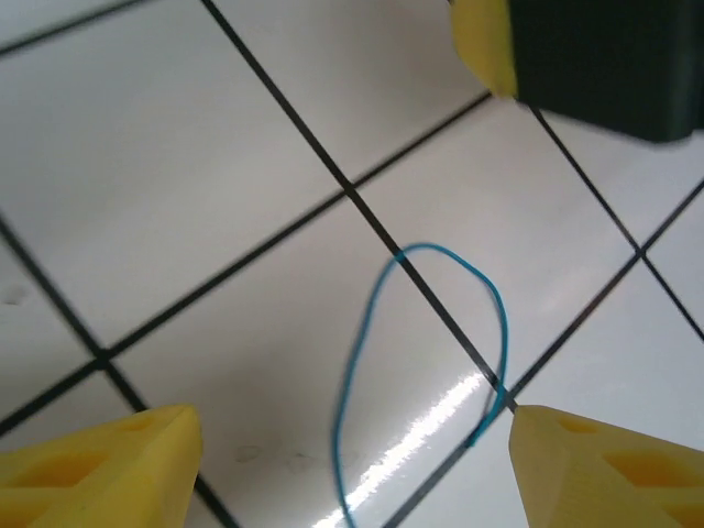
Compare the depth of the spot at (x=490, y=211) and the spot at (x=241, y=410); which is closer to the camera?
Answer:
Of the spot at (x=490, y=211) and the spot at (x=241, y=410), nearest the camera position is the spot at (x=241, y=410).
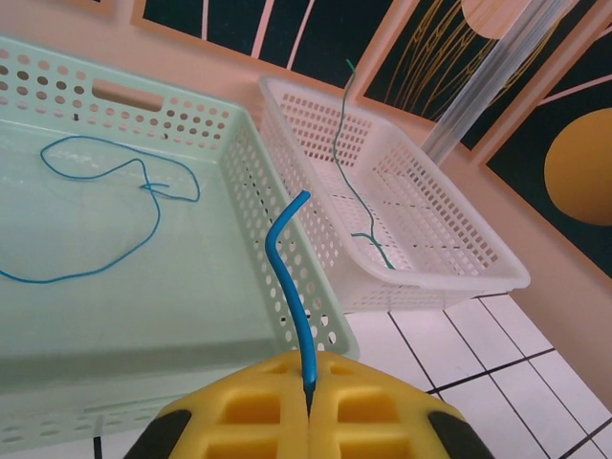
Compare the depth of the spot at (x=348, y=17) and the spot at (x=100, y=21); which is closer to the camera?
Answer:
Of the spot at (x=348, y=17) and the spot at (x=100, y=21), nearest the camera position is the spot at (x=100, y=21).
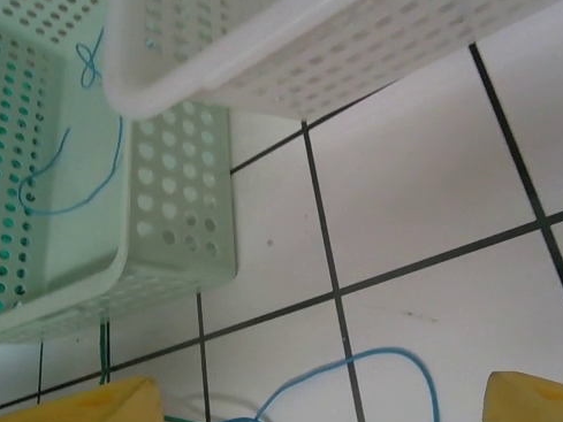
Compare the depth of the spot at (x=29, y=316) and the spot at (x=548, y=62); which is closer to the camera?
Answer:
Of the spot at (x=29, y=316) and the spot at (x=548, y=62), nearest the camera position is the spot at (x=548, y=62).
